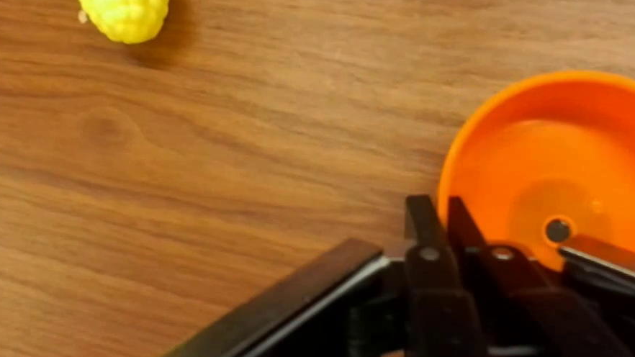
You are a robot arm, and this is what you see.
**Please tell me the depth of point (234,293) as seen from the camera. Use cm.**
20.6

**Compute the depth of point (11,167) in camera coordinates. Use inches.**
9.3

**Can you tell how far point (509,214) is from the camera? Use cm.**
17.6

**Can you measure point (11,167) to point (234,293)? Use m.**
0.115

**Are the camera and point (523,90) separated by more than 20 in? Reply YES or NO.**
NO

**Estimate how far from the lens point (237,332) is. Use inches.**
3.9

